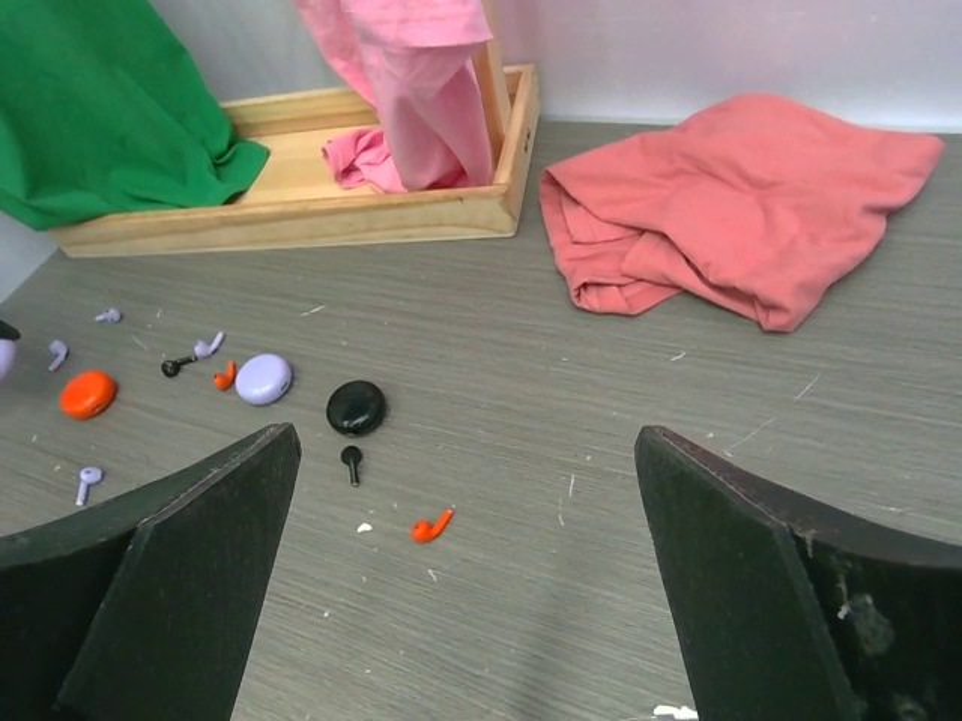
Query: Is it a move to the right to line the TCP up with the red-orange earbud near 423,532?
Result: No
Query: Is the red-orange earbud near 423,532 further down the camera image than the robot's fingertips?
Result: Yes
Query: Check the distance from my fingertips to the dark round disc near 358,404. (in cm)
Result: 33.5
